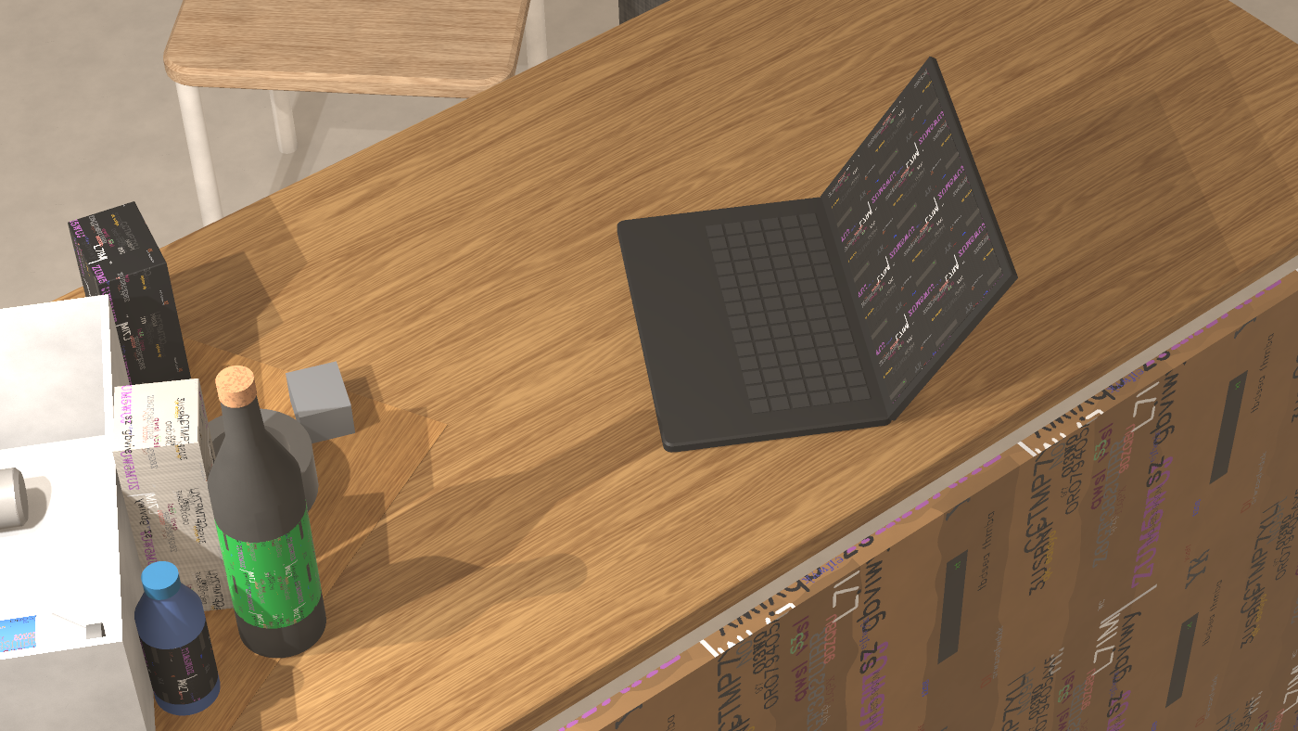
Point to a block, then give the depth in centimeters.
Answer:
(321,402), 234.1 centimeters

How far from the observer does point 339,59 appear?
3.15 meters

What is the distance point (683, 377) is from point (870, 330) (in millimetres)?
184

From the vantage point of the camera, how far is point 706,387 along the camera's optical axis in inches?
93.71

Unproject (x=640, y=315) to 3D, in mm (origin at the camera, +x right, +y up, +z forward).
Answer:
(-8, 48, 2450)

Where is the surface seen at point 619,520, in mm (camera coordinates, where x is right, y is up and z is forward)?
(-26, -139, 2281)

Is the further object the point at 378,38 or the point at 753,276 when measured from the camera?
the point at 378,38

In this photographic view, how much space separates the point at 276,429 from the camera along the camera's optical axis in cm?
230.3

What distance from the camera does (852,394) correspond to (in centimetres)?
236.8

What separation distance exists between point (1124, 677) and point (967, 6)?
76.4cm

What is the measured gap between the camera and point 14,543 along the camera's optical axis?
2.27 metres

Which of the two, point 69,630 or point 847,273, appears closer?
point 69,630

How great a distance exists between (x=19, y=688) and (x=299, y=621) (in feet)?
0.84

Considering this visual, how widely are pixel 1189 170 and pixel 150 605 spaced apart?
116.7 centimetres

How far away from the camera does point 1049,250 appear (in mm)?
2520

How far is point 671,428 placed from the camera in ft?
7.69

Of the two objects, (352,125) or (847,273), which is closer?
(847,273)

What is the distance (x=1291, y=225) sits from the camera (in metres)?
2.54
